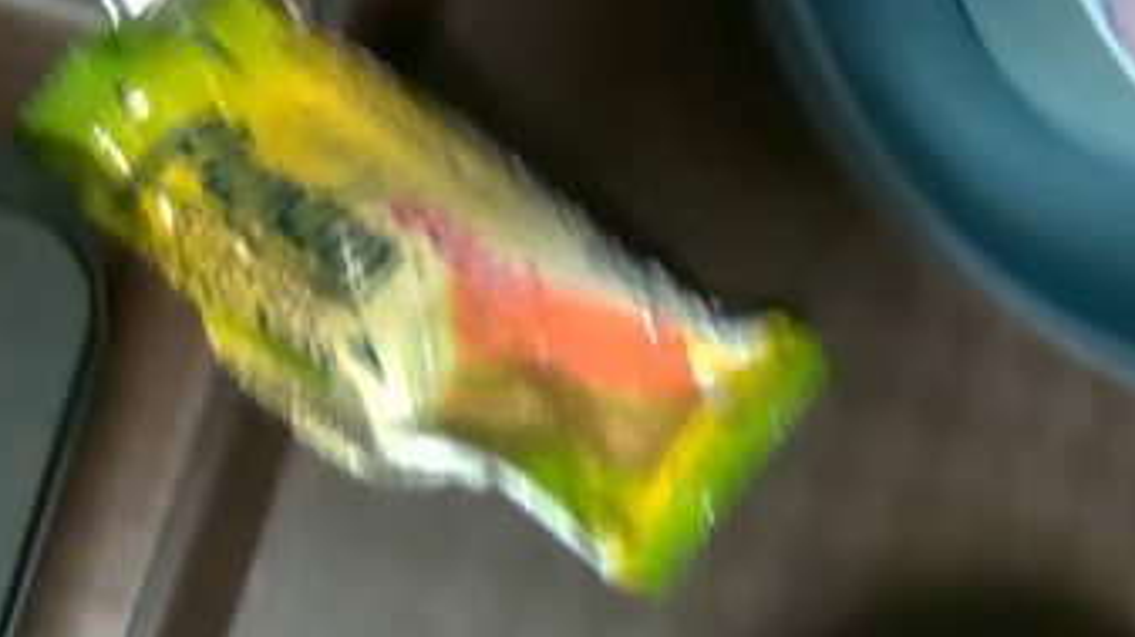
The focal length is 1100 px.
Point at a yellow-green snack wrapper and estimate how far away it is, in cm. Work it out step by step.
Location: (466, 345)
Edges: (67, 58), (728, 500)
Apparent span = sqrt((728 - 67)**2 + (500 - 58)**2) = 795 px
Actual span ~ 13.1 cm
Depth = focal length * actual span / apparent span = 1100 * 13.1 / 795 = 18.1 cm
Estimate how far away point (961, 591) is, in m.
0.220
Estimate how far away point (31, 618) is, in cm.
18.3
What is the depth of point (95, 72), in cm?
14.8
